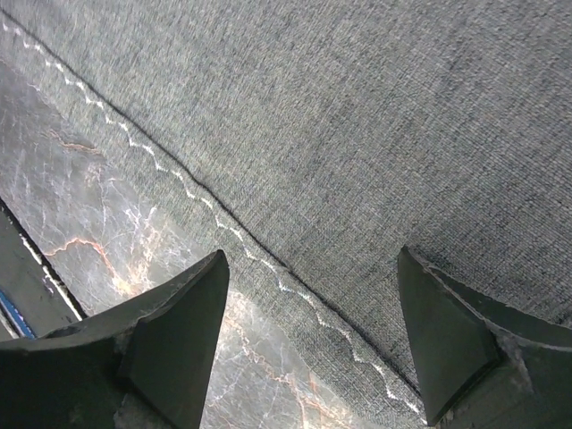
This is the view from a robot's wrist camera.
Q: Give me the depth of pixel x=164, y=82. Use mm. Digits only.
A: 203
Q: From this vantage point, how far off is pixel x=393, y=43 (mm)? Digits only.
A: 141
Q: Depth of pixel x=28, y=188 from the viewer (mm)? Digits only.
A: 284
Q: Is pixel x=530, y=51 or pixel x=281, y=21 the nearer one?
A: pixel x=530, y=51
